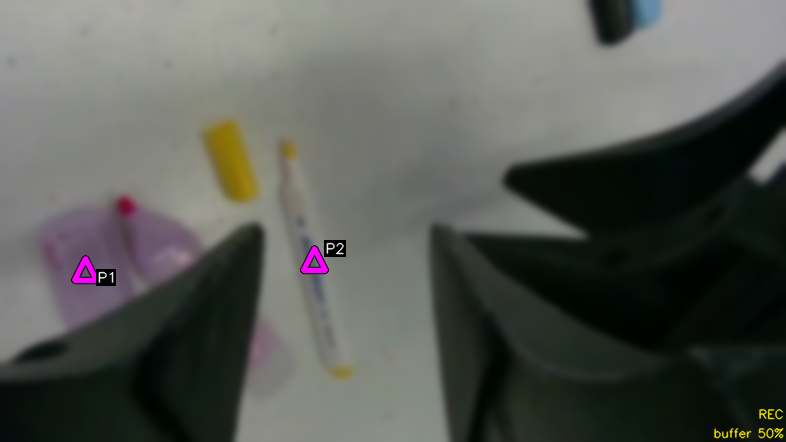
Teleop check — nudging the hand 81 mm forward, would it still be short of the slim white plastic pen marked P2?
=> No.
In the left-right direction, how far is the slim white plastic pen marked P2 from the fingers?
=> 22 mm to the left.
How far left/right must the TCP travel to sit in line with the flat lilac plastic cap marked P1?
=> 90 mm to the left.
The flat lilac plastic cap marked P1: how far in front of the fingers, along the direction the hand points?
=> 10 mm.
